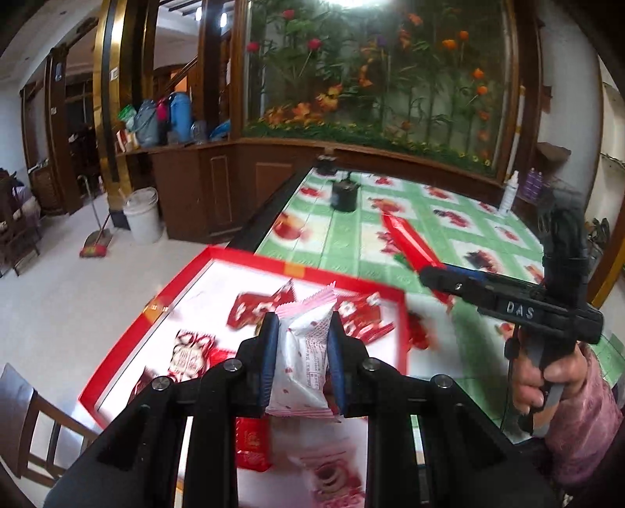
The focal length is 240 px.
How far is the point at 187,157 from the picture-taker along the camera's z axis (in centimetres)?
128.2

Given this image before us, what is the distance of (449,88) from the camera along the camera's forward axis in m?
0.995

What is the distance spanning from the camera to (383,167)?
1289mm

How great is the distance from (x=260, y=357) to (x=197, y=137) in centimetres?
158.6

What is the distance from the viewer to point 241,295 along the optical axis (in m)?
0.248

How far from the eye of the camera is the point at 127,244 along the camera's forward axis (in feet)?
5.325

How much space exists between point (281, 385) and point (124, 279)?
5.543 feet

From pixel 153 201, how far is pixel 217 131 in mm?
714

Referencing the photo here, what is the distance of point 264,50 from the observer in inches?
41.45

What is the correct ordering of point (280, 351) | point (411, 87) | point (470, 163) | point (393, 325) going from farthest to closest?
point (470, 163) → point (411, 87) → point (393, 325) → point (280, 351)

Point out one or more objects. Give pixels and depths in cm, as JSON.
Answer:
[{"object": "red tray", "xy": [250, 260], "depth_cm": 30.0}, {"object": "white-and-pink snack packet", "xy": [304, 359], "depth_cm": 10.0}, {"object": "black canister", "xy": [344, 195], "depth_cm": 48.1}]

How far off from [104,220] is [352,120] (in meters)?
2.457

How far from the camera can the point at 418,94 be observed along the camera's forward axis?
107.7 centimetres

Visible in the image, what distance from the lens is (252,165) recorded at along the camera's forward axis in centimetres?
142.4

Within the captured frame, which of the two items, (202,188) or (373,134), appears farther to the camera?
(202,188)

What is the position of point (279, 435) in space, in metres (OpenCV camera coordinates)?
(-0.017, 0.139, 0.149)

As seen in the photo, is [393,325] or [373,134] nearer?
[393,325]

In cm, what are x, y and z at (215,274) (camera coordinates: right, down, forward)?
(-11.1, 2.4, 30.0)
